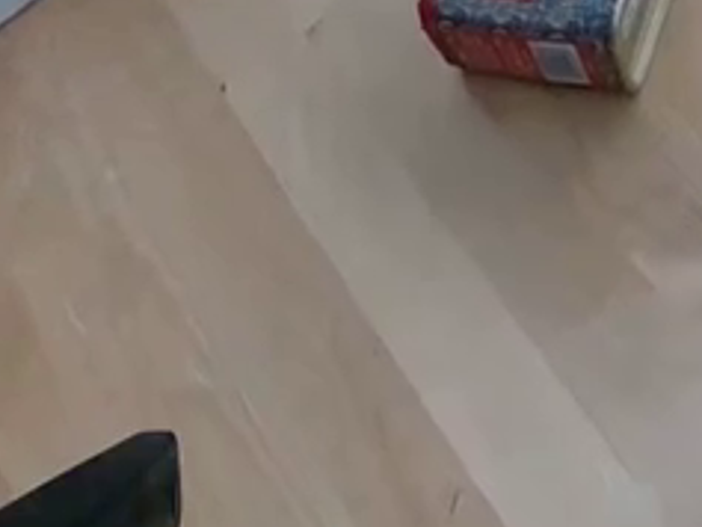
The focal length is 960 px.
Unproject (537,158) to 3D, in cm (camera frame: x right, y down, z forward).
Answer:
(7.3, -4.1, 37.5)

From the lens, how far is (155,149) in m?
0.466

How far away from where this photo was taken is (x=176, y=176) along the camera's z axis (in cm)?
45.4

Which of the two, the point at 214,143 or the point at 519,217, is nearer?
the point at 519,217

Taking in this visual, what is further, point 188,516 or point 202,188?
point 202,188

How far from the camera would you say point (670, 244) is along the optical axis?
1.119 ft

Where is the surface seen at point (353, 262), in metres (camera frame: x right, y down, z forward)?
(0.001, 0.000, 0.397)

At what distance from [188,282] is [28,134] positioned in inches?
5.74

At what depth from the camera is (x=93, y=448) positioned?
16.73 inches

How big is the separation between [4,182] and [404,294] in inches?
9.61

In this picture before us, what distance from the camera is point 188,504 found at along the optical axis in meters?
0.394

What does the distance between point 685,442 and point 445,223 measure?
126 mm

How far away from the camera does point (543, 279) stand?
1.174 feet

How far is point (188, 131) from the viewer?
461mm

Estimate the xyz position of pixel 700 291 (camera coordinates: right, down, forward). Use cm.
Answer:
(12.2, 1.0, 33.1)

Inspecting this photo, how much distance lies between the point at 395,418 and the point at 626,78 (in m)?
0.154

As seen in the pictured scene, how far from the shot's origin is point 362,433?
369 millimetres

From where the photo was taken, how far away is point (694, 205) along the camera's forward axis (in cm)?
34.2

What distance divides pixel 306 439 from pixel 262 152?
135 millimetres

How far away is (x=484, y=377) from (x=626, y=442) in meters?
0.058
